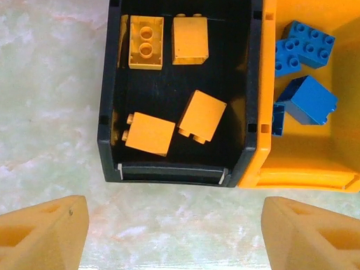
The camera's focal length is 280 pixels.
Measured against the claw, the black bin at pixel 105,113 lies left.
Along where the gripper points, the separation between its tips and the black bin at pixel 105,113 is 105 millimeters.
